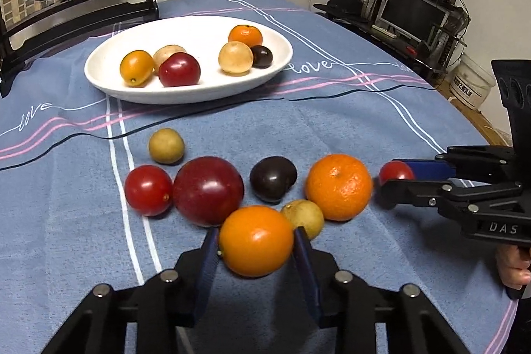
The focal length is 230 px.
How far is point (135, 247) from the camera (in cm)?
12.2
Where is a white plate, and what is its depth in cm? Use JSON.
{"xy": [187, 93], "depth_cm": 17.3}
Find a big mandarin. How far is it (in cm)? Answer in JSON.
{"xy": [338, 186], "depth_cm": 13.4}
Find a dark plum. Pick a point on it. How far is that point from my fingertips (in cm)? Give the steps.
Where the fingertips would meet: pixel (255, 233), depth ≈ 13.1 cm
Dark plum: pixel (272, 178), depth ≈ 14.3 cm
Ahead = object depth − fingertip depth = 14.3 − 13.1 = 1.2 cm
Right of the fingertips ≈ 1.1 cm
Down from the fingertips ≈ -3.1 cm
Straight-line distance = √(ahead² + right² + down²) = √(1.2² + 1.1² + (-3.1)²) = 3.5 cm
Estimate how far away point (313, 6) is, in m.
1.14
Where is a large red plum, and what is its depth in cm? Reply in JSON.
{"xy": [208, 190], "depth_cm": 11.8}
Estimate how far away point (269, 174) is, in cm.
14.4
